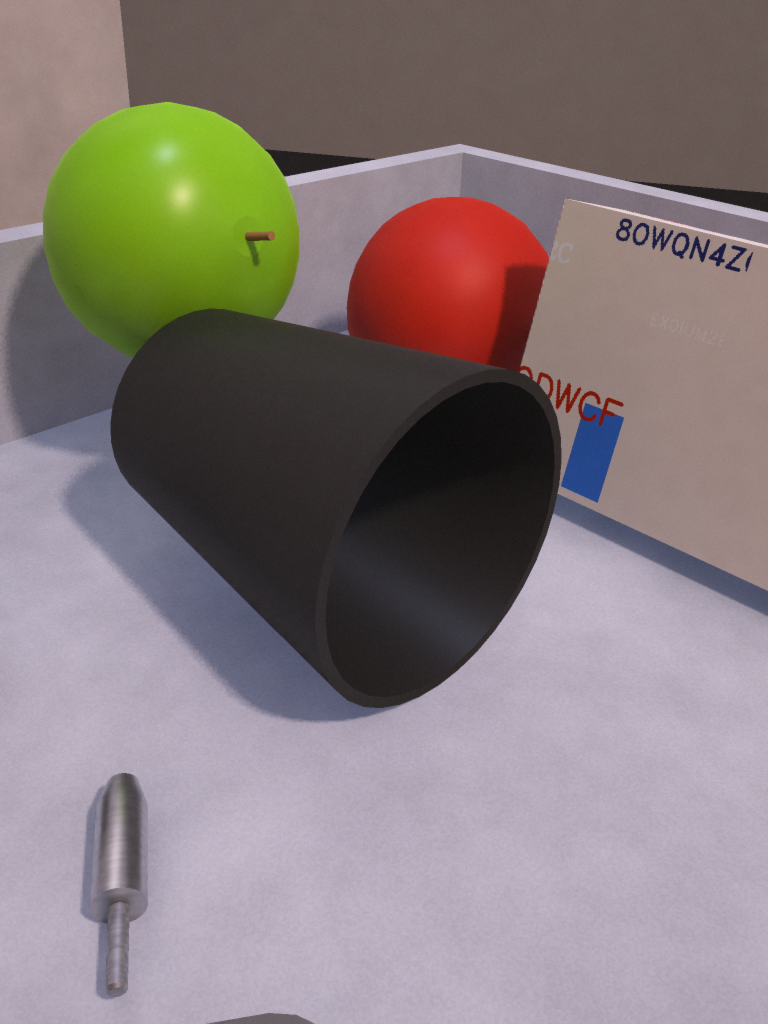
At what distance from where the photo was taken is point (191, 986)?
18.2 cm

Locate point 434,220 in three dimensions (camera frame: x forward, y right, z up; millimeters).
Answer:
(346, 18, 103)

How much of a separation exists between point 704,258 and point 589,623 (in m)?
0.109

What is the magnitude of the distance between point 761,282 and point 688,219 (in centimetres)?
15.1

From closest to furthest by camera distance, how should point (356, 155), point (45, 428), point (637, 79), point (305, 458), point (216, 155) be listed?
point (305, 458) → point (216, 155) → point (45, 428) → point (637, 79) → point (356, 155)

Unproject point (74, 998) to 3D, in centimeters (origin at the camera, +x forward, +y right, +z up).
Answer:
(17.9, -5.7, -8.9)

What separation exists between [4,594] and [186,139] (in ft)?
0.454

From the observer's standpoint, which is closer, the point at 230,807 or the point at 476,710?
the point at 230,807

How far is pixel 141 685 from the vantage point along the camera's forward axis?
251 mm

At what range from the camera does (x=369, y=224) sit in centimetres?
44.9

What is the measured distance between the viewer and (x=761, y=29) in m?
3.122

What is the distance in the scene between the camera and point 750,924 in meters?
0.197

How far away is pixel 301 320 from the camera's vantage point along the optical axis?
442 mm

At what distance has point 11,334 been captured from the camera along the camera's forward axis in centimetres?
34.4

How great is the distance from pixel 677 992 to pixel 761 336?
0.172 meters

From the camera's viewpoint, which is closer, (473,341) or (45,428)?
(473,341)

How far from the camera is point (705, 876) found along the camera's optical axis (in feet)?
0.678
